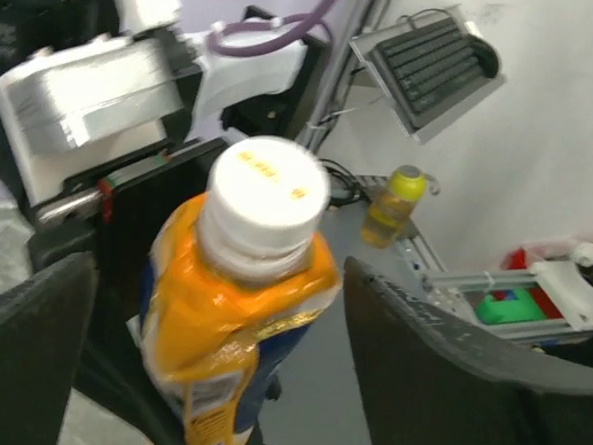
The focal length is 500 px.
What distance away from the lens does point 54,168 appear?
169mm

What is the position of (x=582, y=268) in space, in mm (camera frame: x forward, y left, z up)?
(1026, -548, -89)

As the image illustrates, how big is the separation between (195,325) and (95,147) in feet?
0.271

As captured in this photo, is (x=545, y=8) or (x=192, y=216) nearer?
(x=192, y=216)

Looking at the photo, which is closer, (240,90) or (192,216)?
(192,216)

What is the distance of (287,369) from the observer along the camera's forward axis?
0.753 metres

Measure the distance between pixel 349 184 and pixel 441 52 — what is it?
33.7 cm

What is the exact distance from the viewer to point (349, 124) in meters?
1.230

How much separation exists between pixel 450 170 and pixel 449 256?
1.629 ft

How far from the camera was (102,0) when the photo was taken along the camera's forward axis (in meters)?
0.219

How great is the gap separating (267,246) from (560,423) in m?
0.082

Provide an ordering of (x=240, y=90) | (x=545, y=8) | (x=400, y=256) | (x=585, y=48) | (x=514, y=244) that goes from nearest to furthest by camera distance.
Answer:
(x=240, y=90)
(x=400, y=256)
(x=545, y=8)
(x=585, y=48)
(x=514, y=244)

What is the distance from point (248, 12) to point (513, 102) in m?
1.154

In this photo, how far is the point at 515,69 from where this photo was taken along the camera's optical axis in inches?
52.52

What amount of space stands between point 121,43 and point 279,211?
0.248ft

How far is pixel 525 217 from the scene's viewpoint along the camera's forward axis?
1941mm

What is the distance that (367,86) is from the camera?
908mm

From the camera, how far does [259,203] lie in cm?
12.2

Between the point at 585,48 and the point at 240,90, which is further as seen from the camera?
the point at 585,48

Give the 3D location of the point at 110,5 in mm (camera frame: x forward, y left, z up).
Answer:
(227, 90, 105)

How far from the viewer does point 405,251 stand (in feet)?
3.403

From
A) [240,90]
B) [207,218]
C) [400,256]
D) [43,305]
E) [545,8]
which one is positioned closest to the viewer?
[43,305]

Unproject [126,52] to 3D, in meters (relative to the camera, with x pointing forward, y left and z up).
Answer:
(0.144, 0.051, 0.052)
